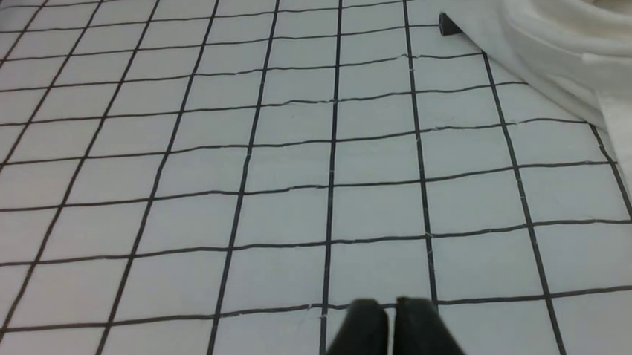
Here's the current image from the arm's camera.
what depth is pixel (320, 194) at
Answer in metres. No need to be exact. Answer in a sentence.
Seen from the camera, pixel (320, 194) lies at a depth of 0.34 m.
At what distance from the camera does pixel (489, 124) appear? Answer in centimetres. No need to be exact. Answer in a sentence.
Looking through the camera, pixel (489, 124) is about 36 cm away.
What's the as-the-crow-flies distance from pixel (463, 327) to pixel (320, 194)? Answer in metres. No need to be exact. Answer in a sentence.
The 3D distance between pixel (463, 327) and pixel (320, 194) comes to 0.10 m.
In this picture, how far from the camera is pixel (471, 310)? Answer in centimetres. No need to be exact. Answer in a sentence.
Along the camera's viewing axis, pixel (471, 310) is 27 cm out.
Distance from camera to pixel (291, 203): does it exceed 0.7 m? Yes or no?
no
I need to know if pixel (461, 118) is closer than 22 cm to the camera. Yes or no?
no
